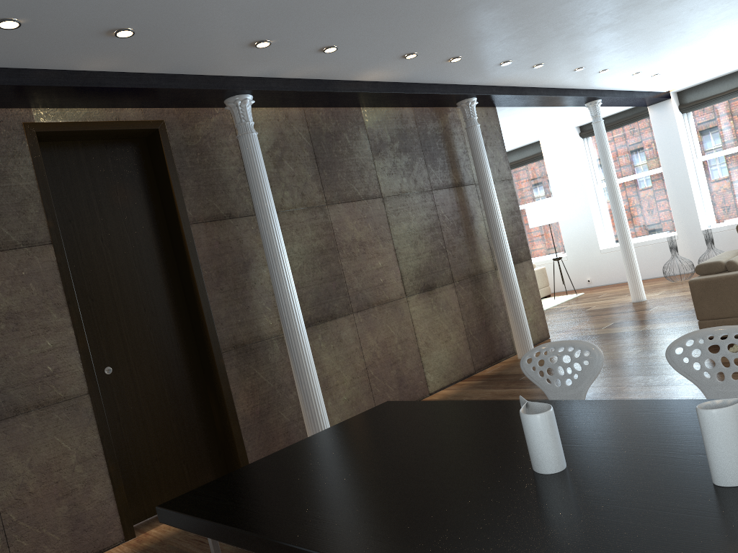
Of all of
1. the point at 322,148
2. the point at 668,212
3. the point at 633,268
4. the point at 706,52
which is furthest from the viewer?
the point at 668,212

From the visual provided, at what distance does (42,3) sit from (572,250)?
35.0ft

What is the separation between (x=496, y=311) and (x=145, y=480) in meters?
4.15

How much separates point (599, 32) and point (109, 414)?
532 centimetres

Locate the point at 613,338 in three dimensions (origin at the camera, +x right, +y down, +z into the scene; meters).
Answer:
(2.66, 0.67, 6.95)

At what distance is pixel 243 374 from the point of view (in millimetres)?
4940

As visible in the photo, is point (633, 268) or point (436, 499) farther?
point (633, 268)

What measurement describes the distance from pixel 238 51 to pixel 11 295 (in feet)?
7.01

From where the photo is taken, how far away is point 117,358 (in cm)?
455

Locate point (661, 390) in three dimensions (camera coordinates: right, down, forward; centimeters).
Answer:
(214, 83, 466)

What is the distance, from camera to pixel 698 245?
34.7ft

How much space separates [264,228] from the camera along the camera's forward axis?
496 cm

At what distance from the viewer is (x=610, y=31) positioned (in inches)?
236

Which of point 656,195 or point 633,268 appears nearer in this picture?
point 633,268

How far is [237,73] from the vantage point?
4719mm

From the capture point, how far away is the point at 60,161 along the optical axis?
4488mm

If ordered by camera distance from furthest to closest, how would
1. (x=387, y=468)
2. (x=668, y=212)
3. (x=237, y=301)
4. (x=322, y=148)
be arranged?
(x=668, y=212)
(x=322, y=148)
(x=237, y=301)
(x=387, y=468)

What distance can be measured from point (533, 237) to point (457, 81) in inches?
284

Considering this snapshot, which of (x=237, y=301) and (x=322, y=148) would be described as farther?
(x=322, y=148)

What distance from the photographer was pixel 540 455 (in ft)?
5.63

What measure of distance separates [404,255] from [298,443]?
3.82m

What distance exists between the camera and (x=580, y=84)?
812 centimetres

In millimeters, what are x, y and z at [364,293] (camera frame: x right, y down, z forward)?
(-43, 156, 5896)
